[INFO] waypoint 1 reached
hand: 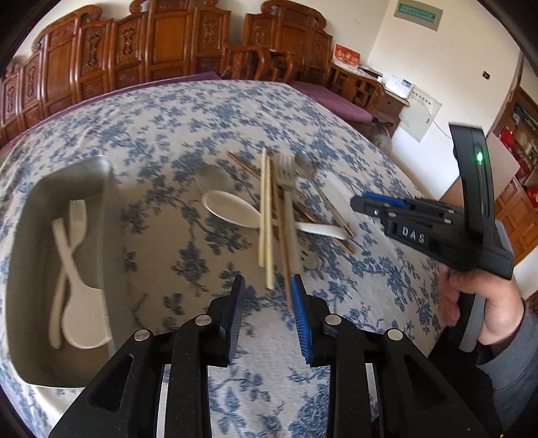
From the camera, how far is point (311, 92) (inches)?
36.1 inches

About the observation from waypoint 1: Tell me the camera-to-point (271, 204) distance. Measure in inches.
8.6 inches

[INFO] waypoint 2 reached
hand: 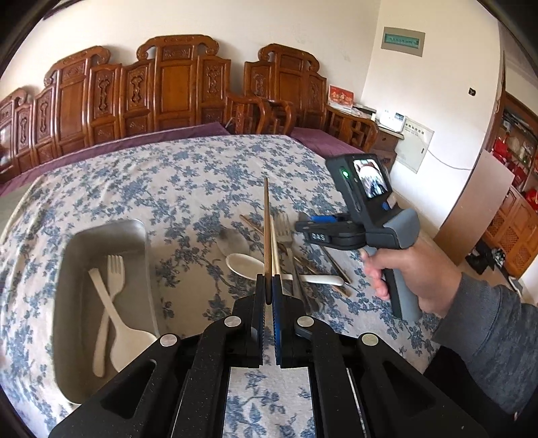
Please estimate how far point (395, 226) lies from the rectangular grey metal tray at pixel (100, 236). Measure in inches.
13.5 inches

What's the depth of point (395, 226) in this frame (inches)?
6.8 inches

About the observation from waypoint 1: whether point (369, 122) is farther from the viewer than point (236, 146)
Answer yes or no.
Yes

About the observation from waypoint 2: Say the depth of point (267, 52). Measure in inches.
41.4 inches

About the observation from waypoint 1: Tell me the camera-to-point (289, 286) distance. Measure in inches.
6.9 inches

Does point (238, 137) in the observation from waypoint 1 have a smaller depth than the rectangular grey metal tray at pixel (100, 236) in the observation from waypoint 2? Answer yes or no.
No

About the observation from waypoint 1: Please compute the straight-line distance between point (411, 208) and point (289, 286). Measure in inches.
6.1 inches

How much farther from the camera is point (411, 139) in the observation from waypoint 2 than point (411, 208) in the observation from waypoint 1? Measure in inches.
45.2 inches

